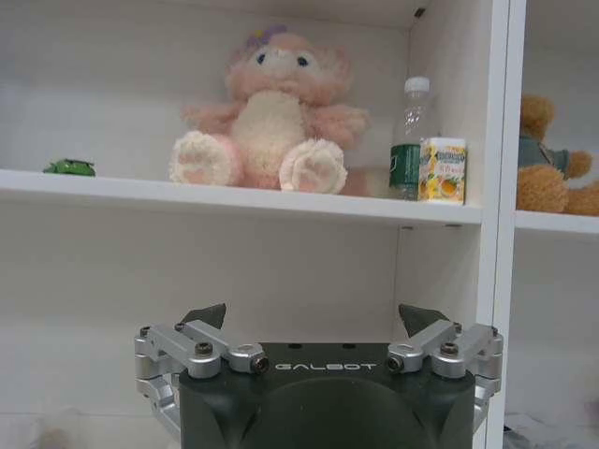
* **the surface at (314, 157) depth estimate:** 37.9 cm.
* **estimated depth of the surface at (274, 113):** 47.5 cm.
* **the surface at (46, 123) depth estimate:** 57.3 cm.
